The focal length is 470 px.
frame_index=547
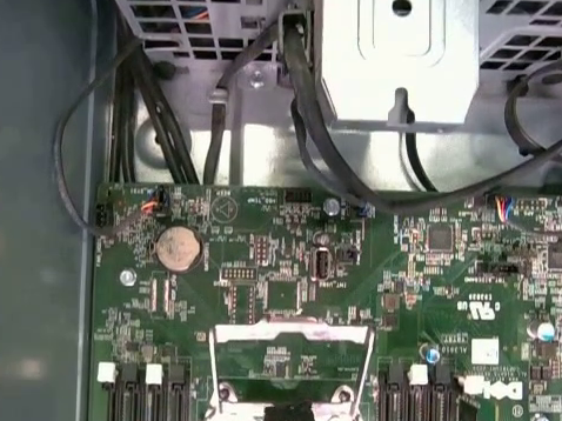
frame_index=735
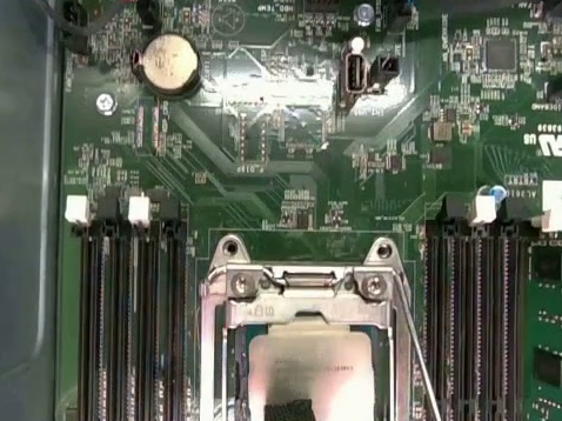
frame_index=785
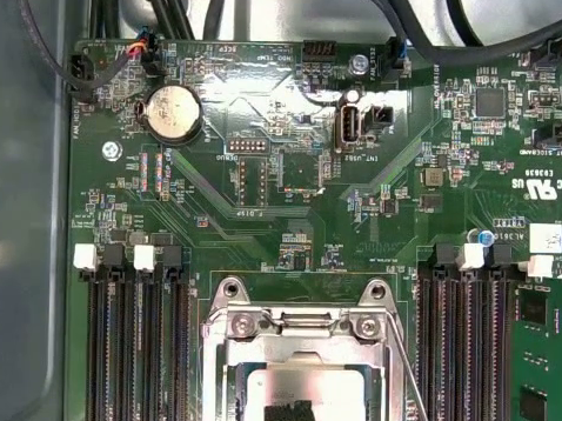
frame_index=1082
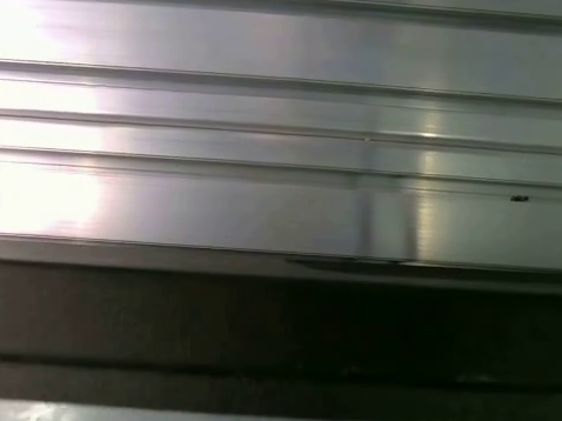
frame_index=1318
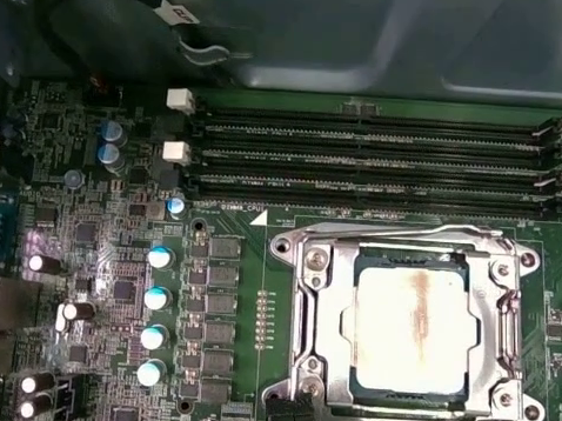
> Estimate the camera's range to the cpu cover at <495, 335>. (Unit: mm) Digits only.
168
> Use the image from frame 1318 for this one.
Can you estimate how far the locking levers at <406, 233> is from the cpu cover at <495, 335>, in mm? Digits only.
48
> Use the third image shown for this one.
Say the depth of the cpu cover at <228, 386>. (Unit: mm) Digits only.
168
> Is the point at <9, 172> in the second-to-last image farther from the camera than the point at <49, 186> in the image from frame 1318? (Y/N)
Y
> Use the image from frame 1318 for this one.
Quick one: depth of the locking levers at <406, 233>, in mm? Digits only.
177
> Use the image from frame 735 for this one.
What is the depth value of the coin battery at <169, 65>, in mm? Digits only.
167
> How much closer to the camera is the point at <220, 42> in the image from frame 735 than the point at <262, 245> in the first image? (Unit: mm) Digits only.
44
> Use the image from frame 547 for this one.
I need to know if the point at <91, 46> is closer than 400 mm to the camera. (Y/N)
Y
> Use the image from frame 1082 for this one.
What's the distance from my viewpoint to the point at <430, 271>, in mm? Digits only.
228
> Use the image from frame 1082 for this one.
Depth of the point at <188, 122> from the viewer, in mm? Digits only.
222
